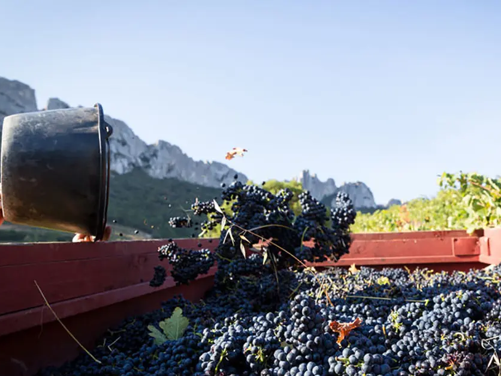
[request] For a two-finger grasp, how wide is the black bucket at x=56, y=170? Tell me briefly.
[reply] Approximately 0.300 meters.
